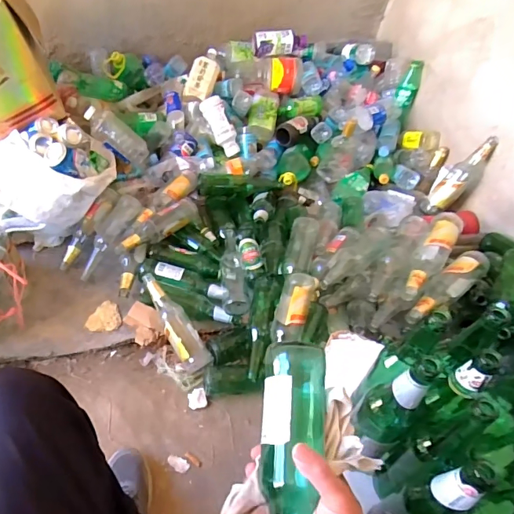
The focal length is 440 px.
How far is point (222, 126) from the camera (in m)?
1.361
